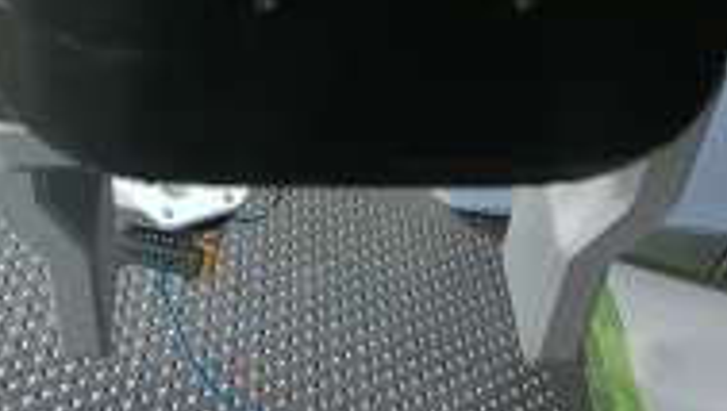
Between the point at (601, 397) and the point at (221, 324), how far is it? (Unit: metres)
0.302 m or so.
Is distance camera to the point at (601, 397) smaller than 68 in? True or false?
true
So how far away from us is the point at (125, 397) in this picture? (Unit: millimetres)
Its depth is about 704 mm.
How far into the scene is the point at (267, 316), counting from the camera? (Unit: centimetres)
Estimated at 82.8 cm.
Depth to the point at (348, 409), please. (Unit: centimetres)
Depth: 77.5 cm.
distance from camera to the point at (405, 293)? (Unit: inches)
36.3 in, roughly.
